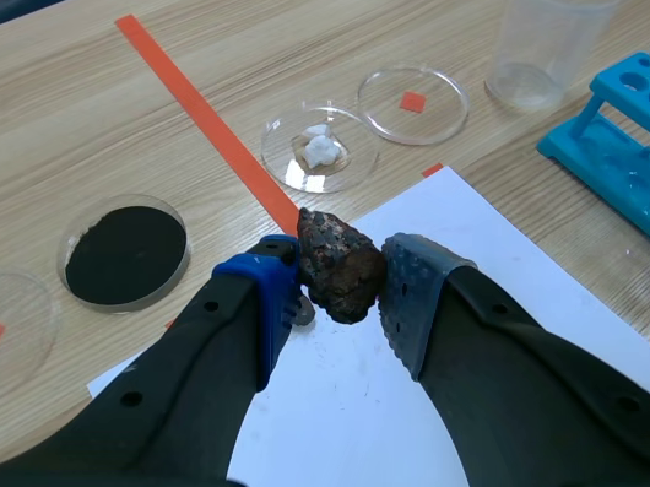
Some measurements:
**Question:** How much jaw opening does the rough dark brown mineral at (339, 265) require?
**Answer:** About 2.6 cm

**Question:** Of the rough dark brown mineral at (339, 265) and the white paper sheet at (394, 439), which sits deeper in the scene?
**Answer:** The white paper sheet

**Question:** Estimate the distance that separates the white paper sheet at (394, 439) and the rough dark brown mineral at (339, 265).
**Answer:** About 17.2 cm

